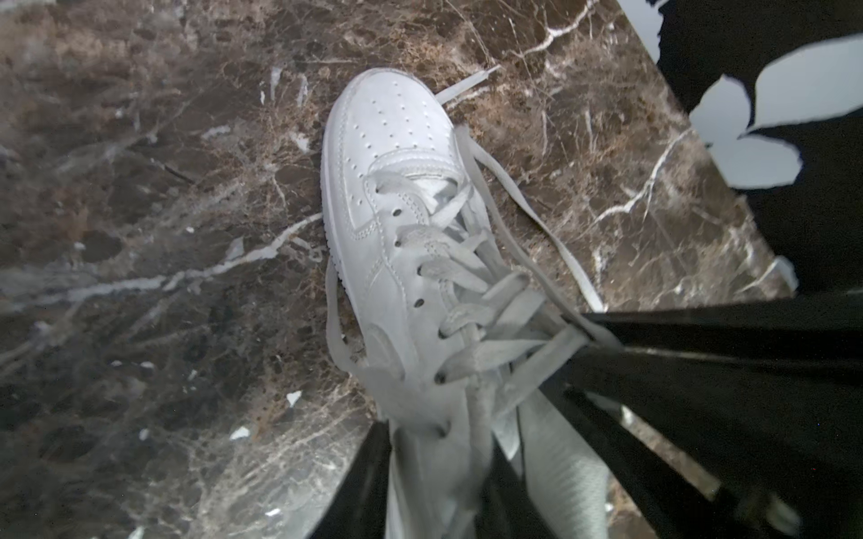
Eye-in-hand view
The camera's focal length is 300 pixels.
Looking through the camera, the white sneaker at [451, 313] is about 10 centimetres away.
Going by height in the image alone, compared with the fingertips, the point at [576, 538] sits lower.
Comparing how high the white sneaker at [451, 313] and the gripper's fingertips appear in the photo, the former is higher.
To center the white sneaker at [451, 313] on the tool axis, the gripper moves 1 centimetre right and 3 centimetres up.
